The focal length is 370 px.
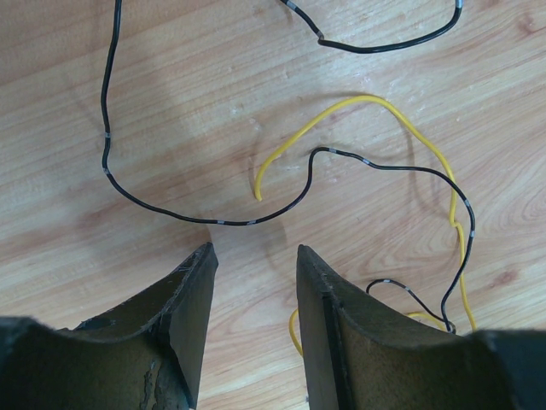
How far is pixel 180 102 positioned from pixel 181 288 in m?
0.06

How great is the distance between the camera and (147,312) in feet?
0.26

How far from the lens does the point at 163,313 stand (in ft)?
0.26

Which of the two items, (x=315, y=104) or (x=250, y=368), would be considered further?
(x=250, y=368)

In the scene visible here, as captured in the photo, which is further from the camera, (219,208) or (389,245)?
(389,245)

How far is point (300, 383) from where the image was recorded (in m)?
0.22

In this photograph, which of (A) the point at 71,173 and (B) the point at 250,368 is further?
(B) the point at 250,368

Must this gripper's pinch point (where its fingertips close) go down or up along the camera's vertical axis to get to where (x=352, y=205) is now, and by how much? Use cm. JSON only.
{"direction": "up", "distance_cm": 1.9}

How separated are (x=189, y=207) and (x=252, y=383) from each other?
0.12 metres

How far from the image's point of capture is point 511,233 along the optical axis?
0.20m

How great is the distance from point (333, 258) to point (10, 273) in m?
0.13

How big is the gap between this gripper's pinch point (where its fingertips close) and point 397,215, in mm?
68

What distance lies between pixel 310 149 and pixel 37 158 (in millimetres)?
93

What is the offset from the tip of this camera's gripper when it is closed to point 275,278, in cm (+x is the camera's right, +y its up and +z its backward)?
(0.9, -1.5, -2.1)

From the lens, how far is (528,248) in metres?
0.21

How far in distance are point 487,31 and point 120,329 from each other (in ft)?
0.49

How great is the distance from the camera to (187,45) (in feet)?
0.36

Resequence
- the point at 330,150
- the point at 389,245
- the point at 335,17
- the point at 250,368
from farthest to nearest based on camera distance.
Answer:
the point at 250,368 → the point at 389,245 → the point at 330,150 → the point at 335,17

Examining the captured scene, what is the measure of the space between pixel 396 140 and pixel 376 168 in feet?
0.04

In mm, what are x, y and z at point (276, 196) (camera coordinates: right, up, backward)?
(1, 4, -146)

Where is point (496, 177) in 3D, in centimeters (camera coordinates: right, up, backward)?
(10.2, 1.3, -17.3)

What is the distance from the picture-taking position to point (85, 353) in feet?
0.14

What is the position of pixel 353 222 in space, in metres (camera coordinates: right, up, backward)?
(0.035, -0.008, -0.164)

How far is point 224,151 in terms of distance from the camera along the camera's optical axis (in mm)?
130

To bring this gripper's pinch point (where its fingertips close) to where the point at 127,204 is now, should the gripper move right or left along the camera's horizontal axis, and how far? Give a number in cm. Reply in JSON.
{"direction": "left", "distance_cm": 4.5}

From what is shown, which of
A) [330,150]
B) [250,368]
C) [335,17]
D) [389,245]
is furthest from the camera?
[250,368]

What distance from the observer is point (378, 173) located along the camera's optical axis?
0.504 ft
